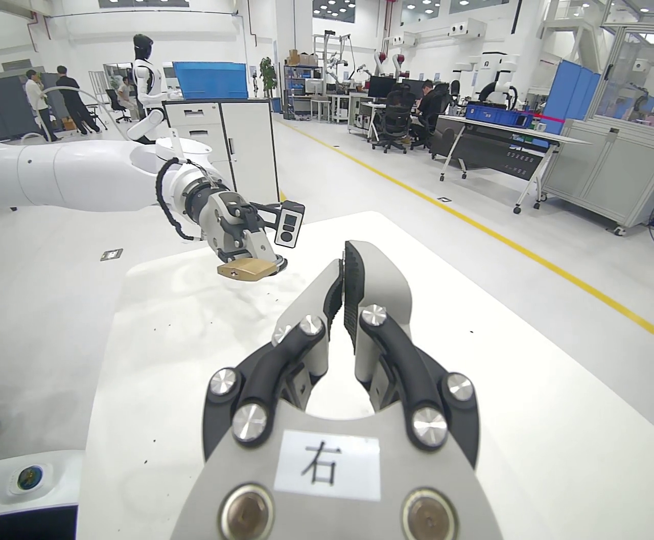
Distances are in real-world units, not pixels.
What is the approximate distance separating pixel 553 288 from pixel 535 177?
4.610 feet

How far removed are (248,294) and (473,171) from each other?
415.7 cm

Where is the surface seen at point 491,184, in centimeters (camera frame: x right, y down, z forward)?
(208.8, -94.7, 317.0)

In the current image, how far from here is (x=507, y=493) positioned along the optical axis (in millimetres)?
204

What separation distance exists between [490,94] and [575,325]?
351.4 cm

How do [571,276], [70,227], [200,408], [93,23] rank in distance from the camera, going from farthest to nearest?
[93,23]
[70,227]
[571,276]
[200,408]

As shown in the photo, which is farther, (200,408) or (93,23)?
(93,23)

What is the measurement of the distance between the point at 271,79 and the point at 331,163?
380.0cm

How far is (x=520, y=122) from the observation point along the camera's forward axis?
243.1 centimetres

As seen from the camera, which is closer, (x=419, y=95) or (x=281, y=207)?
(x=281, y=207)

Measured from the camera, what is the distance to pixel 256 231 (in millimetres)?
265

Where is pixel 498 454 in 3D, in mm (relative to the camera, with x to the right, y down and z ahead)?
(168, 201, 231)

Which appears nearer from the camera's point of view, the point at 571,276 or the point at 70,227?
the point at 571,276

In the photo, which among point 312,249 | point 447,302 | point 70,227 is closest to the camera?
point 447,302

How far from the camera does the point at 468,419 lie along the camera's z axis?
60 millimetres

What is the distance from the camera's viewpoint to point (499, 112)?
97.45 inches

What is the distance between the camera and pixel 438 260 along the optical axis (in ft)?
1.634

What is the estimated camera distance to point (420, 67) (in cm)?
615.1

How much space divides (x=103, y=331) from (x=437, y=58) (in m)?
8.010

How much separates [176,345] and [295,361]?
35.1 cm

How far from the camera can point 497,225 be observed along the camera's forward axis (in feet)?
7.404

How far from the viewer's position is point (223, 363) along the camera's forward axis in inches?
12.51

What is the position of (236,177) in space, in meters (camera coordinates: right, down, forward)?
(-0.828, -0.694, 2.108)
